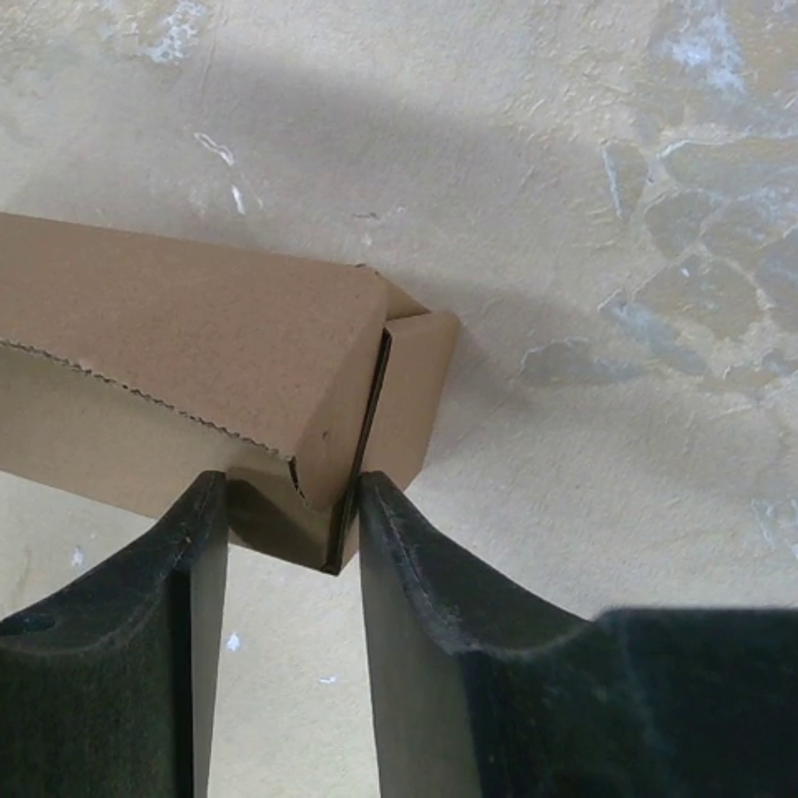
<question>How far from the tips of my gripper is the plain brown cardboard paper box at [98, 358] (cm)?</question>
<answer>5.1</answer>
